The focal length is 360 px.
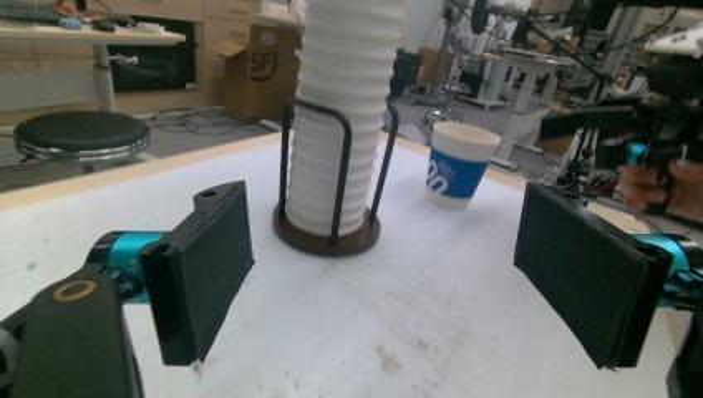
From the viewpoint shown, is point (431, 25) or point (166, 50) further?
point (431, 25)

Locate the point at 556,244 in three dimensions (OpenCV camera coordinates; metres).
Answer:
(0.050, 0.011, 0.087)

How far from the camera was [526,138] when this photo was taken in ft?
10.400

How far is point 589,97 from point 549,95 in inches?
68.93

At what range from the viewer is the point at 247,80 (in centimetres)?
243.8

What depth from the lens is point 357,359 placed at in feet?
0.760

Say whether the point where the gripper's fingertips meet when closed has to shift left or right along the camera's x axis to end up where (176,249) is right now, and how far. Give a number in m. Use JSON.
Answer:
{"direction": "left", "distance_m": 0.042}

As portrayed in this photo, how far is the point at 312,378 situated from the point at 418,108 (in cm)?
376.5

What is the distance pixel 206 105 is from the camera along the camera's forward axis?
2747 millimetres

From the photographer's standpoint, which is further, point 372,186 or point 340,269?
point 372,186

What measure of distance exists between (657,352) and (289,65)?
2.625 meters

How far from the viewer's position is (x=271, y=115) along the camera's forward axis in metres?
2.668

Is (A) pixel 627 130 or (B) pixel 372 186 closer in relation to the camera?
(A) pixel 627 130

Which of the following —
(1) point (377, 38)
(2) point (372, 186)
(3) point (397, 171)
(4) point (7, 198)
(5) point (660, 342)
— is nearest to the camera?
(1) point (377, 38)

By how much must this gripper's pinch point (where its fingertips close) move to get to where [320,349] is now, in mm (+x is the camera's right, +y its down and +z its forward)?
(-30, 91, 121)

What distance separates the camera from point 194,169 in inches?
16.95

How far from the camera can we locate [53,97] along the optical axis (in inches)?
60.07

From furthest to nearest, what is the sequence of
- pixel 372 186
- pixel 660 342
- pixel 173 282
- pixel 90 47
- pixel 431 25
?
pixel 431 25 → pixel 90 47 → pixel 372 186 → pixel 660 342 → pixel 173 282

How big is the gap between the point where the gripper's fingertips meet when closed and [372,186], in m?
0.357

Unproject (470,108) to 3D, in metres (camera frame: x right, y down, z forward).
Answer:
(1.362, -1.037, 4.138)

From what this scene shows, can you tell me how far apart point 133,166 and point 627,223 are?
2.161 feet

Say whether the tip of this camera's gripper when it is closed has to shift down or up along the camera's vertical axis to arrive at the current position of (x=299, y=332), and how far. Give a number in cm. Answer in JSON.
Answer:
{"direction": "down", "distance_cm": 8.3}

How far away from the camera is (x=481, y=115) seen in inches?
155.51

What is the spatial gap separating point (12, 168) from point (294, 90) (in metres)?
1.688

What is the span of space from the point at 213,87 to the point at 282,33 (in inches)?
27.98

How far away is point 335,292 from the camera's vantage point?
283 mm

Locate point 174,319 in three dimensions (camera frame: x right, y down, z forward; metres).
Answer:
(-0.034, 0.023, 0.069)
